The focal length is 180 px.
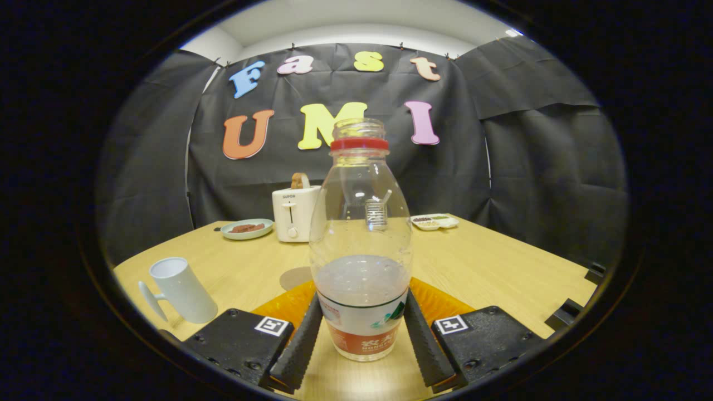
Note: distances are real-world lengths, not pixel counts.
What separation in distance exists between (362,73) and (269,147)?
0.720 meters

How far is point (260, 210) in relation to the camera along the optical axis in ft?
2.558

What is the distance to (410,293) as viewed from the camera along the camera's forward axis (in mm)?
112

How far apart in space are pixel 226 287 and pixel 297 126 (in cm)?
82.5

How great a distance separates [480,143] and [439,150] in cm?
31.7

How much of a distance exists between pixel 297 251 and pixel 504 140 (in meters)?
1.127

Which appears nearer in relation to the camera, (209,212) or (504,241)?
(504,241)

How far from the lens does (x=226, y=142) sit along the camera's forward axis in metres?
0.733

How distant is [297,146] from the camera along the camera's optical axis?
2.538 feet

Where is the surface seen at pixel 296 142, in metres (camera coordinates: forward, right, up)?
(0.772, -0.305, 0.347)

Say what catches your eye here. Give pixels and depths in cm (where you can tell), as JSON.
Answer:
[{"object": "wooden table", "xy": [491, 267], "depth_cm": 26.2}, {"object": "white toaster", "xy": [292, 214], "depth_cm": 44.6}, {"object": "clear plastic bottle", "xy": [361, 245]}, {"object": "white tray", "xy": [434, 221], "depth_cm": 58.8}, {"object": "green plate", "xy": [245, 228]}, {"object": "pale mug-shaped cup", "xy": [181, 289]}]

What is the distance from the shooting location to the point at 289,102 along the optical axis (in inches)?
29.87

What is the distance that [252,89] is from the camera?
2.375 feet

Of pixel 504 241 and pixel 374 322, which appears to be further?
pixel 504 241

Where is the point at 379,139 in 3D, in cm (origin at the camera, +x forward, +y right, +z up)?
(9.5, 1.0, 4.3)

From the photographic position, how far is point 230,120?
2.379 feet

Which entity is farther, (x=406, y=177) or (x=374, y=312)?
(x=406, y=177)

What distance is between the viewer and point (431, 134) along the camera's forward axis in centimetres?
81.6
